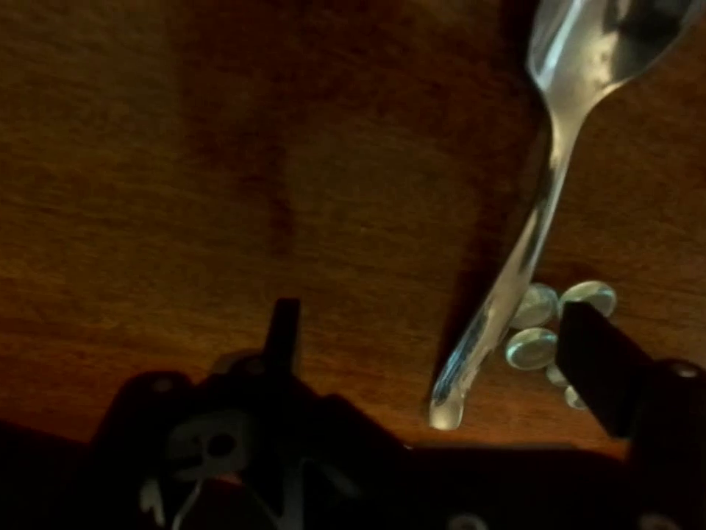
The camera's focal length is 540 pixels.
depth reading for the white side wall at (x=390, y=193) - Not visible
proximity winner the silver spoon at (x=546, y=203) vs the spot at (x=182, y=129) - The spot at (x=182, y=129)
